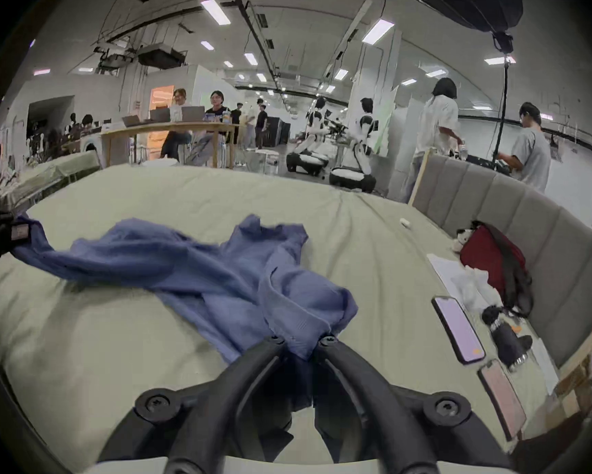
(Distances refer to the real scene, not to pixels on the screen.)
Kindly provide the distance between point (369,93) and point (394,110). About 228.5 centimeters
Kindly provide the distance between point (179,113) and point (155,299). About 246.1 centimeters
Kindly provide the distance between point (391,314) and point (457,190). About 75.8 centimeters
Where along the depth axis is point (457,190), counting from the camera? About 65.2 centimeters
